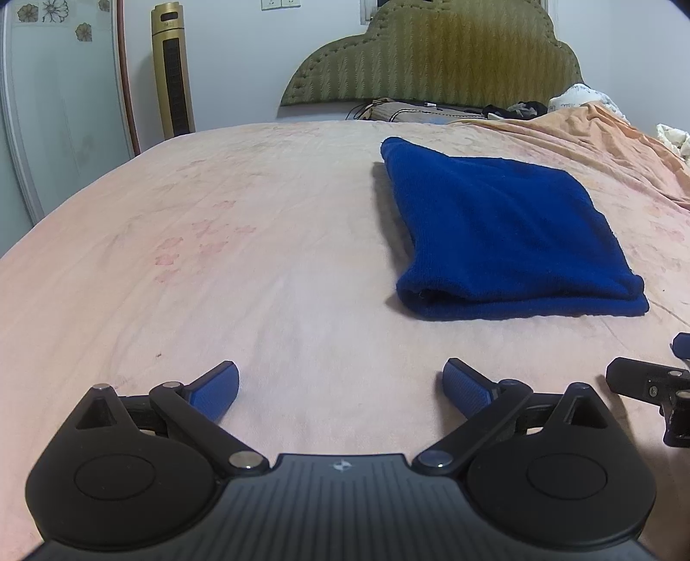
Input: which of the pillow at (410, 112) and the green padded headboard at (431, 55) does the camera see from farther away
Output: green padded headboard
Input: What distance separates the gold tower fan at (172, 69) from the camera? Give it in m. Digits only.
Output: 0.896
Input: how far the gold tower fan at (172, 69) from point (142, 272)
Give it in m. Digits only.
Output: 1.160
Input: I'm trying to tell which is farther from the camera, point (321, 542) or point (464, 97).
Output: point (464, 97)
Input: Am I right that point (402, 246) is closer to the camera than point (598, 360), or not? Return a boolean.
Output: False
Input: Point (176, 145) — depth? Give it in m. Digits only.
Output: 0.594
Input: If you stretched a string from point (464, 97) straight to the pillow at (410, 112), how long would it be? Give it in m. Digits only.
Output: 0.600
